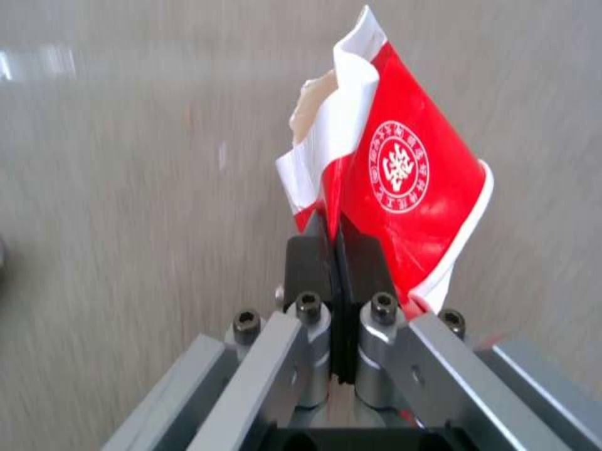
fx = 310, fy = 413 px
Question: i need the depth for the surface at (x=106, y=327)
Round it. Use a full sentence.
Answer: The distance from the camera to the surface at (x=106, y=327) comes out to 20 centimetres.

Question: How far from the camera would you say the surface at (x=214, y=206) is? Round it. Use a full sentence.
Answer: The surface at (x=214, y=206) has a depth from the camera of 24 centimetres.

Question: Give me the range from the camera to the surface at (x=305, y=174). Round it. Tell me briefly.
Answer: The surface at (x=305, y=174) sits 15 centimetres from the camera.

